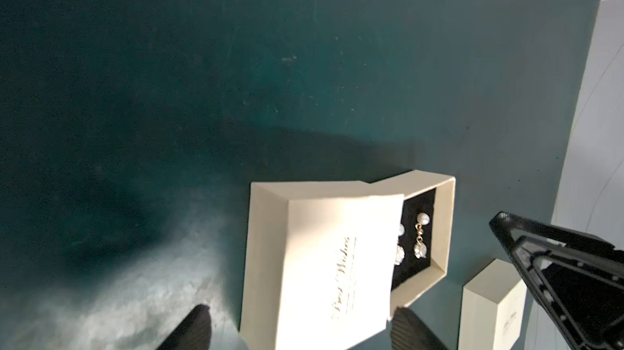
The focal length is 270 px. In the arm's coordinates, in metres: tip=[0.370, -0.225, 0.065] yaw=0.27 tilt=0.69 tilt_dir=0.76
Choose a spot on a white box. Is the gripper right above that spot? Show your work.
White box: pixel (495, 292)
Going straight down, the gripper lands at: (273, 293)
Gap right in the image ≈ 0.279 m
Gap up in the image ≈ -0.105 m
Image right, in the arm's axes = (cos(yaw), sin(yaw)) = (cos(0.27), sin(0.27)) = (0.964, 0.267)
Image up, in the arm's axes = (-sin(yaw), cos(yaw)) = (-0.267, 0.964)
Move = gap right × image right + gap up × image up = 0.279 × (0.964, 0.267) + (-0.105) × (-0.267, 0.964) = (0.297, -0.027) m
Goal = tip + move = (0.370, -0.225) + (0.297, -0.027) = (0.667, -0.252) m
Distance to move = √(0.297² + (-0.027)²) = 0.298 m
Lined up (within 0.02 m)? 0.298 ≥ 0.02, so no
